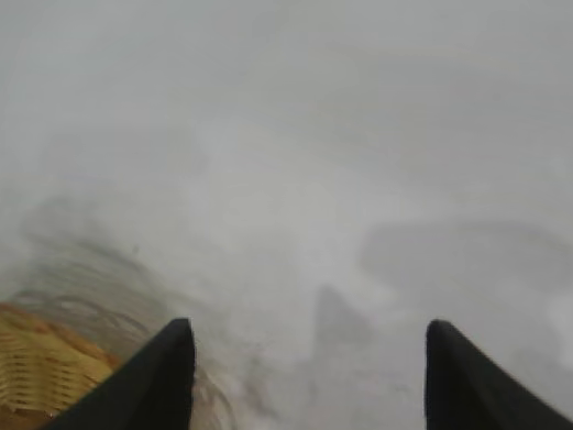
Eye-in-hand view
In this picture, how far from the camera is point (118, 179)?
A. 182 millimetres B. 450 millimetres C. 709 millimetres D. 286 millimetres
D
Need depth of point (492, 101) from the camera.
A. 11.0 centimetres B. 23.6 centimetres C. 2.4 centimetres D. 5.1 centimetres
B
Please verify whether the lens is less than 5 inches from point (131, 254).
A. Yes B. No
B
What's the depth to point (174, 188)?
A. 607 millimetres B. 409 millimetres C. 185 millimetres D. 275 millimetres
D
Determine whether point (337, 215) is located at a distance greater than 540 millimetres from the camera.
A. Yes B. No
B
